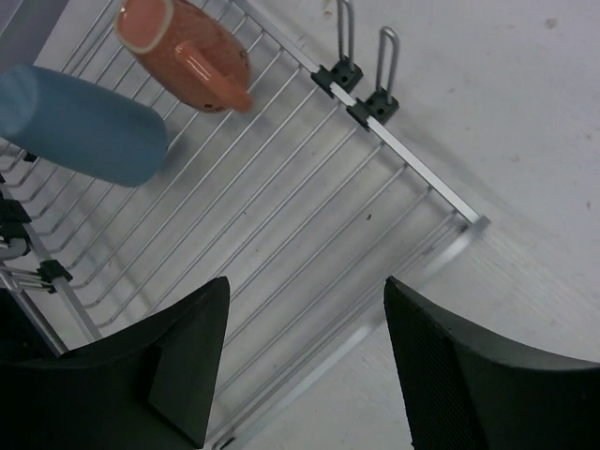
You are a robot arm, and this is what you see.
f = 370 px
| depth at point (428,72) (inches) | 12.0 |
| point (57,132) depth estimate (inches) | 9.9 |
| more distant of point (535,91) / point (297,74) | point (297,74) |
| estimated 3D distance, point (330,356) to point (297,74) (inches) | 10.0 |
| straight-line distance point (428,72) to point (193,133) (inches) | 9.2 |
